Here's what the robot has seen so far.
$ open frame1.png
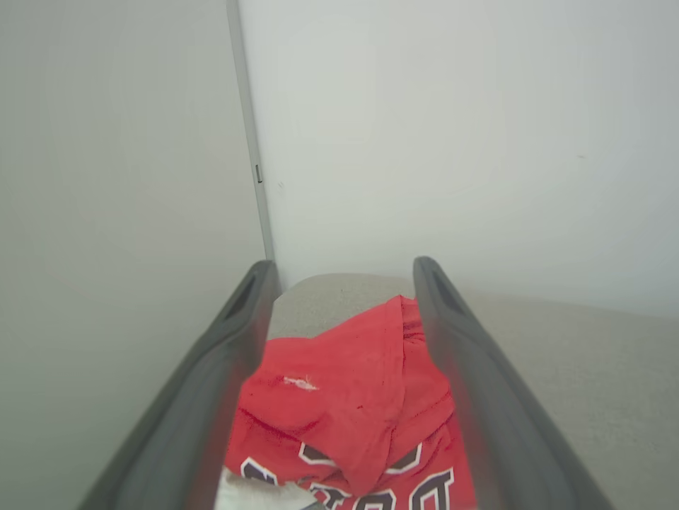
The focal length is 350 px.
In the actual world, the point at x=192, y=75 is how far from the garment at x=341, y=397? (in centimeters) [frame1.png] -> I'd say 51.5 cm.
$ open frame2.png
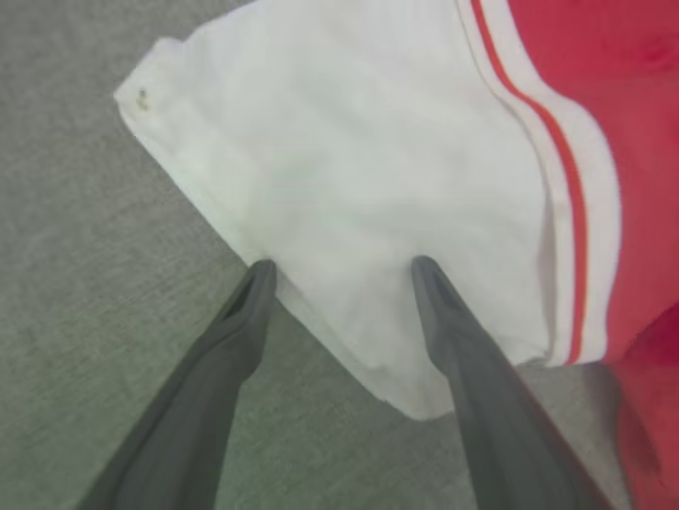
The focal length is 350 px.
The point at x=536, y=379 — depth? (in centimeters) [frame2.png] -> It's 11.2 cm away.
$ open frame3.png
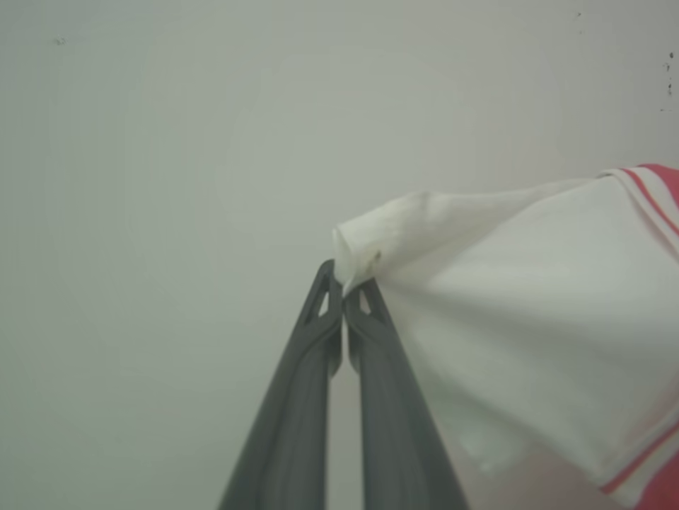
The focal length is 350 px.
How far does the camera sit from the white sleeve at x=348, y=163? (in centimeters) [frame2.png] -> I'd say 11.0 cm.
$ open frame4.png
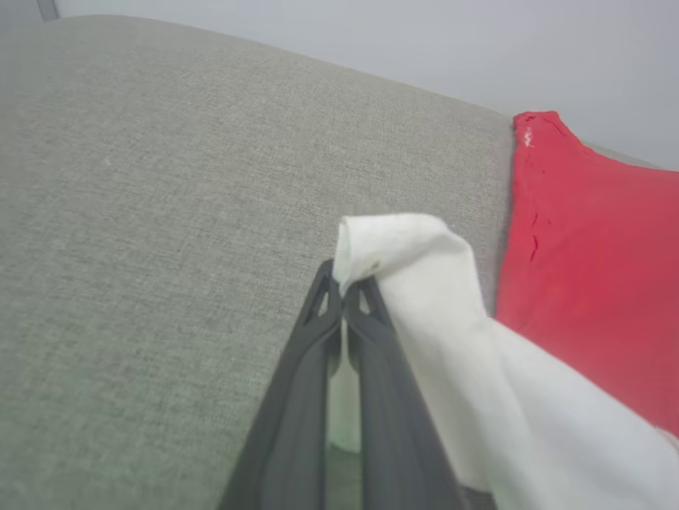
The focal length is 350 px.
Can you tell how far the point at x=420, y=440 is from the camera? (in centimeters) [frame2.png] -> It's 10.7 cm away.
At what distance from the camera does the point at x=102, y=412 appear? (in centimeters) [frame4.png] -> The point at x=102, y=412 sits about 11.4 cm away.
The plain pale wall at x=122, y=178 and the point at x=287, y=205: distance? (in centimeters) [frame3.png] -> Approximately 16.8 cm.
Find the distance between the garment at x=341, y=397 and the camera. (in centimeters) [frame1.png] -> 25.5 cm.
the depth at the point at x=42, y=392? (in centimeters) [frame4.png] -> Somewhere near 11.4 cm.
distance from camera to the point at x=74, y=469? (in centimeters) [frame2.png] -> Approximately 10.0 cm.
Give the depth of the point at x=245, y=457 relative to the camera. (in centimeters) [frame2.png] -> Its depth is about 10.3 cm.
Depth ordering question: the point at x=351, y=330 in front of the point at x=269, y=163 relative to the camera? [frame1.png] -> yes
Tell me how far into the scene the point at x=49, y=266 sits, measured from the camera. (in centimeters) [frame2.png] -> Around 10.5 cm.
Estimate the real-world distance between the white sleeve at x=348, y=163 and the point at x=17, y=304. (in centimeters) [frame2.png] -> Around 10.6 cm, point to point.
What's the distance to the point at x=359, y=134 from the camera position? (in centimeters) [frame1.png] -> That's 60.7 cm.
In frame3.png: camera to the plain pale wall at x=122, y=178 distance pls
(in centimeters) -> Estimated at 36.0 cm.
